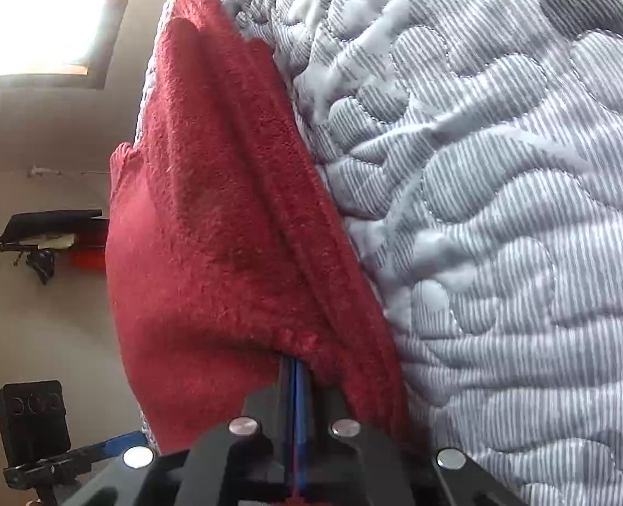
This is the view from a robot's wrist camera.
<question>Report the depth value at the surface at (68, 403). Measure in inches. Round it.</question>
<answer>Around 67 in.</answer>
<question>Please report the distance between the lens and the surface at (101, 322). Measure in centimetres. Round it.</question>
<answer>Maybe 203 cm.</answer>
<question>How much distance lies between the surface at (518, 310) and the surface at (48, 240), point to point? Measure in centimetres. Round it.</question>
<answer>It comes to 232 cm.</answer>
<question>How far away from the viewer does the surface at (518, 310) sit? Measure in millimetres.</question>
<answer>Looks like 77 mm.</answer>
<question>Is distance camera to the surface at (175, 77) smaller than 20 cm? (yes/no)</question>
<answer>yes</answer>
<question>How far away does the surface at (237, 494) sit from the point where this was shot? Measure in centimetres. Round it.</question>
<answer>About 6 cm from the camera.</answer>
